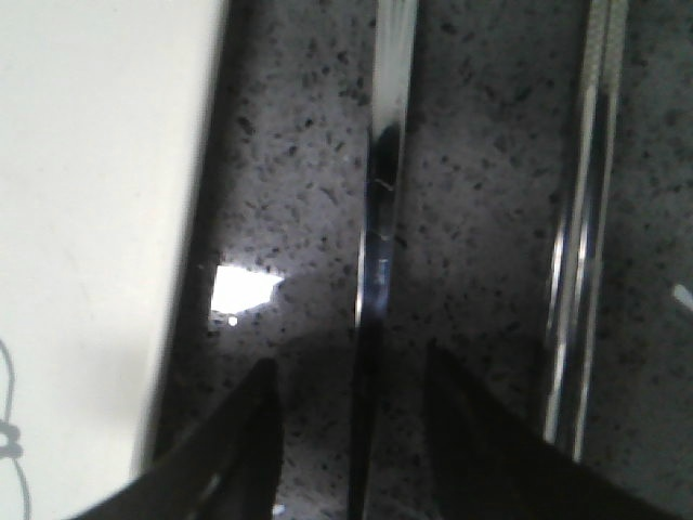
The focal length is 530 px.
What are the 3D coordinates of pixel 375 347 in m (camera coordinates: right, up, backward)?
(0.007, -0.023, -0.122)

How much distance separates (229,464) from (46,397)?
0.079 m

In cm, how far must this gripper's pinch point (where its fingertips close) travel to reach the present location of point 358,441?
1.6

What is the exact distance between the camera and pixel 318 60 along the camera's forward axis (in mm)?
117

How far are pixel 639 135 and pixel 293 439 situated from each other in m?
0.103

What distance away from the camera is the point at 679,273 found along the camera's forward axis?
11.7 cm

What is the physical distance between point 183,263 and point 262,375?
1.24 inches

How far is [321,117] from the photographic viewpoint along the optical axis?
11.9 centimetres

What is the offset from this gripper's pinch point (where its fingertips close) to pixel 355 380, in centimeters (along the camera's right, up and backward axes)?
(0.0, 0.1, -0.7)

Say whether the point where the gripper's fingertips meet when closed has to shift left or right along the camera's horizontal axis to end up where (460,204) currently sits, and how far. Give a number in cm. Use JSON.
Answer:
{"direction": "right", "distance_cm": 2.3}

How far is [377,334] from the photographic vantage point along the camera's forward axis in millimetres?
122

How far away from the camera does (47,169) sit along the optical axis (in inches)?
4.84

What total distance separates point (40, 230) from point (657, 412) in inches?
5.79

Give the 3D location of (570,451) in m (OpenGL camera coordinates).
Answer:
(0.052, -0.046, -0.123)

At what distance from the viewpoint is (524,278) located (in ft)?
0.393

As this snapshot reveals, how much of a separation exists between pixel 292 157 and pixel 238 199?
1.6 centimetres

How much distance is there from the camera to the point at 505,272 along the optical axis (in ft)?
0.393

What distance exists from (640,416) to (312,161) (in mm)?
94

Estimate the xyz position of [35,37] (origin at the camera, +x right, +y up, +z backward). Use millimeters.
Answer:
(-68, 47, -119)

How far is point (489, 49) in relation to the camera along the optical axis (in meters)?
0.114

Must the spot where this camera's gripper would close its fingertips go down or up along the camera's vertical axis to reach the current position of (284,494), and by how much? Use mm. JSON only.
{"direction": "down", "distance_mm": 28}

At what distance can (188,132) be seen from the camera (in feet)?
0.359
